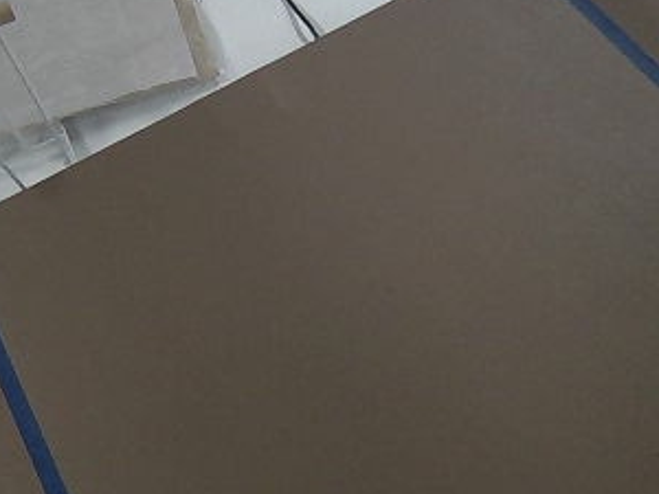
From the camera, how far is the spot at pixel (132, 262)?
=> 57.3 cm
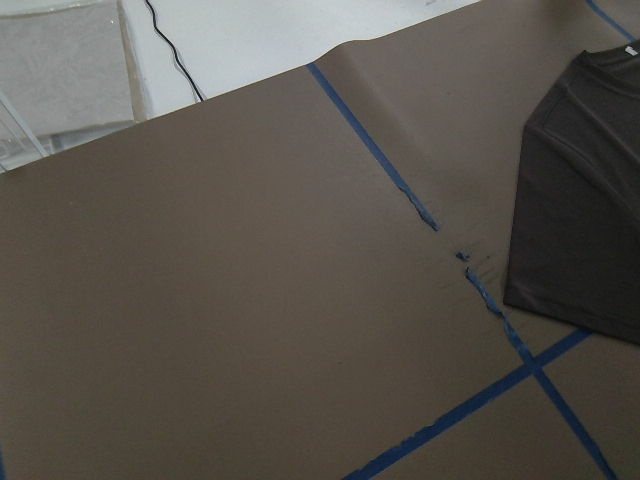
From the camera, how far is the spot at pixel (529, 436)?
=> 36.8 cm
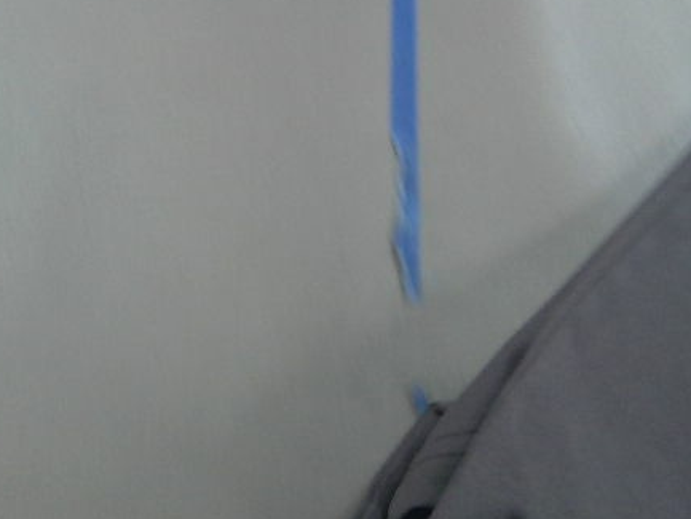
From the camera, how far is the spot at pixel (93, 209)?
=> 26.5 cm
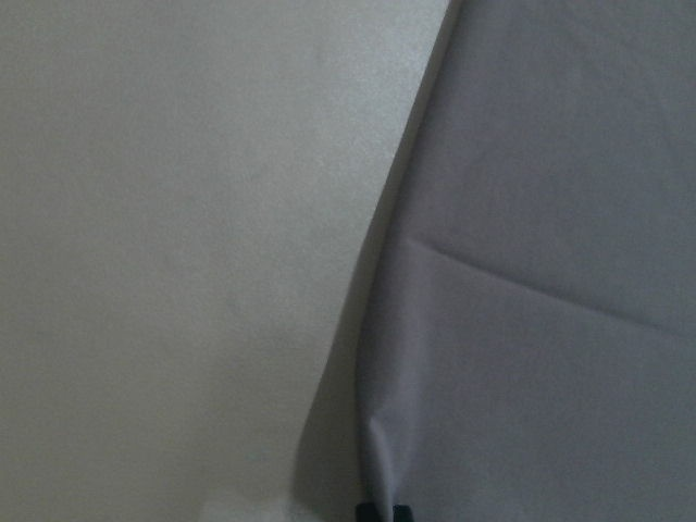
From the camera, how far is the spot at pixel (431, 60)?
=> 19.2 cm
